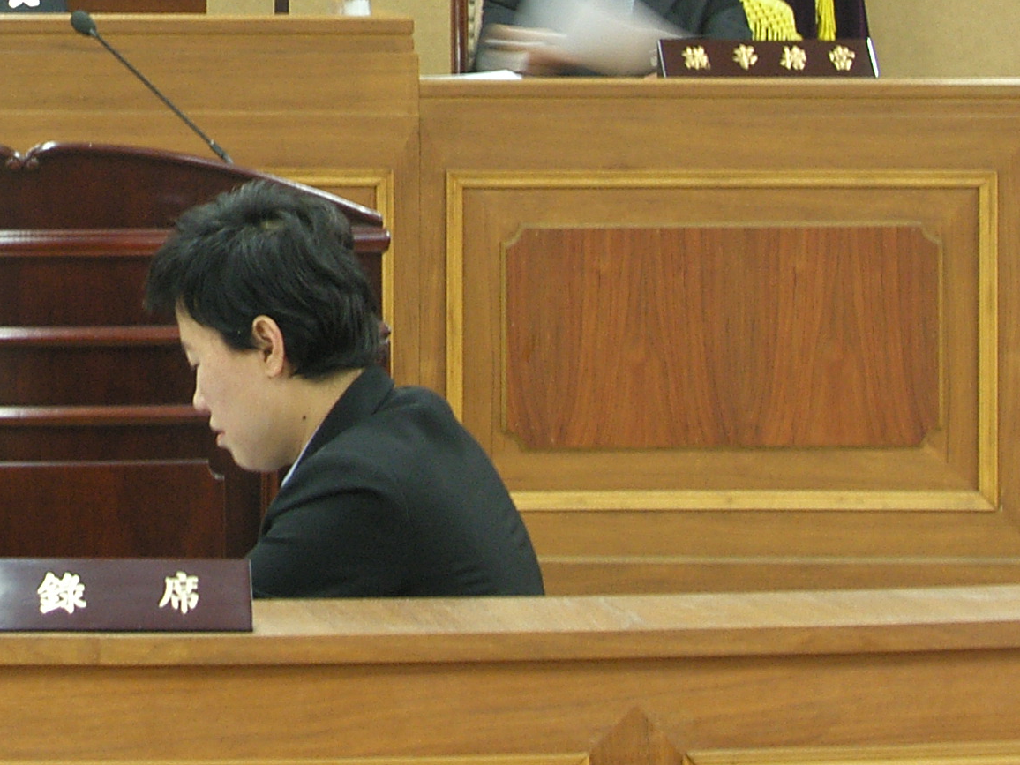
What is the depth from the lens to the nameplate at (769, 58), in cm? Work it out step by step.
Edge pixels: (658, 58), (876, 58)
True size parallel to the image plane ≈ 34.0 cm
Size in pixels = 876 - 658 = 218 px
Focal length ≈ 4570 px
Distance from the camera = focal length · true size / size in pixels = 4570 · 34.0 / 218 = 712.8 cm
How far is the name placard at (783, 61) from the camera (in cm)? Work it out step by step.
Edge pixels: (658, 58), (875, 58)
True size parallel to the image plane ≈ 33.8 cm
Size in pixels = 875 - 658 = 217 px
Distance from the camera = focal length · true size / size in pixels = 4570 · 33.8 / 217 = 711.8 cm
